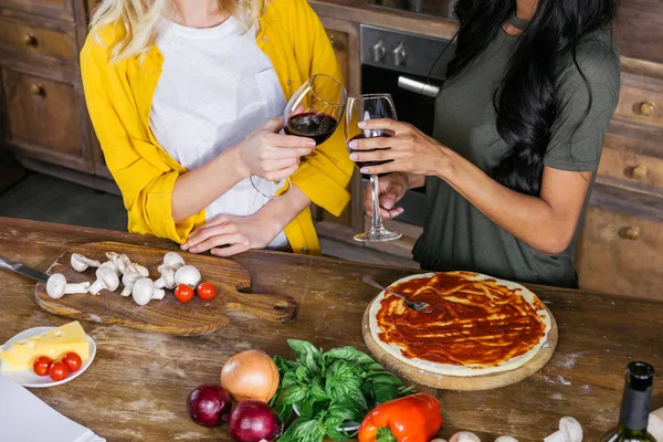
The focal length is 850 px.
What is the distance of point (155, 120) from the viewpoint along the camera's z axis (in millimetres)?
1993

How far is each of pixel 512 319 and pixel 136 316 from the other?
0.73 meters

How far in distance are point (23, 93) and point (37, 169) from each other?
461 mm

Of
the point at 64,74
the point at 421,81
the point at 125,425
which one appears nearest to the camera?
the point at 125,425

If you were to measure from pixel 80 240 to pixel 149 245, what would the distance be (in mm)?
173

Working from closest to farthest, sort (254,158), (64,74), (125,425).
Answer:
(125,425) < (254,158) < (64,74)

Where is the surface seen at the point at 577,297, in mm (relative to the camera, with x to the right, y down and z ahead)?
(500, 156, 1729)

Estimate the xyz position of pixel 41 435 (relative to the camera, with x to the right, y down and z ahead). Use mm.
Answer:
(-477, 354, 1399)

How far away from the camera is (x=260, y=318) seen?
1692 millimetres

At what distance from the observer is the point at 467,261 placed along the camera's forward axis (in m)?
2.03

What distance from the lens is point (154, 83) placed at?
76.5 inches

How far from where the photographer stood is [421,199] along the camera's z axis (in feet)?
11.0

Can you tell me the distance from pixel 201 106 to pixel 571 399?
3.51ft

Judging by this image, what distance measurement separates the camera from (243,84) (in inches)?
80.0

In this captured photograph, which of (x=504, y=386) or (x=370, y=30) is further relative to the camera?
(x=370, y=30)

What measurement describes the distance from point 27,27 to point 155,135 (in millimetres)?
2303

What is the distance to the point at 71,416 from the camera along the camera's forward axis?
1460 millimetres

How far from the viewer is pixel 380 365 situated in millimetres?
1499

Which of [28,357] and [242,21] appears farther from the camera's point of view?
[242,21]

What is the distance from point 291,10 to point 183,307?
0.79m

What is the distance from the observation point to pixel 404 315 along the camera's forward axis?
5.41 feet

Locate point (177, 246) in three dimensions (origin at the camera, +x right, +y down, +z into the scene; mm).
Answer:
(-350, 59, 1932)
